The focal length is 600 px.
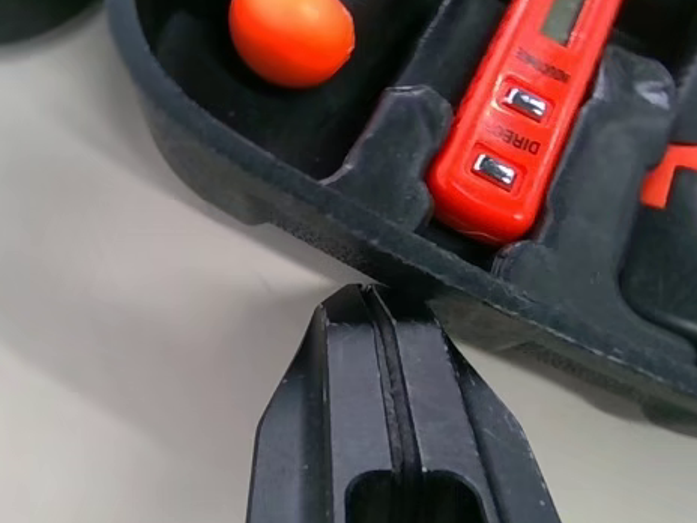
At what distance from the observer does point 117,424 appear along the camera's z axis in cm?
9.4

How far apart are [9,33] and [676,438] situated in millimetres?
145

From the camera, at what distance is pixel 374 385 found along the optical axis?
0.067 m

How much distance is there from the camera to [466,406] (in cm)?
6.7

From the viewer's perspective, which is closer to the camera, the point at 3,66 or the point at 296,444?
the point at 296,444

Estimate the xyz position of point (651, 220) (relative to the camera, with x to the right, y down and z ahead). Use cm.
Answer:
(5.6, -0.8, 11.2)

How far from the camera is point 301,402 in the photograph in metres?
0.068

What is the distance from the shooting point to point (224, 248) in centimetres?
10.6

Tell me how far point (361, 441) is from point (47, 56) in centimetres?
9.3

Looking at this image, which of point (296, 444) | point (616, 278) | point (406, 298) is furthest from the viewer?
point (616, 278)

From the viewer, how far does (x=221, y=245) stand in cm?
10.6

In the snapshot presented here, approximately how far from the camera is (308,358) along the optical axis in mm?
75

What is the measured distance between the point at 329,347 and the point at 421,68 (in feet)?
0.205

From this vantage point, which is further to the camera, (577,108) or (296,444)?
(577,108)

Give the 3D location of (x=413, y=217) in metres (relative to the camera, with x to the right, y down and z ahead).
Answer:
(0.010, -0.007, 0.096)

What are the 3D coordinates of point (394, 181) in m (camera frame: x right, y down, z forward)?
(0.007, -0.013, 0.097)

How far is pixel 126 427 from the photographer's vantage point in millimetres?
94

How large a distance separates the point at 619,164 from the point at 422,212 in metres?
0.039

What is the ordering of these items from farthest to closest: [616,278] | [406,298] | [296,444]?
[616,278], [406,298], [296,444]

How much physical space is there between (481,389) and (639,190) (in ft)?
0.197

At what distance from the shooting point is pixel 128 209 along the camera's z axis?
0.341 feet

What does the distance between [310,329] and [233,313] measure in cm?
2.9
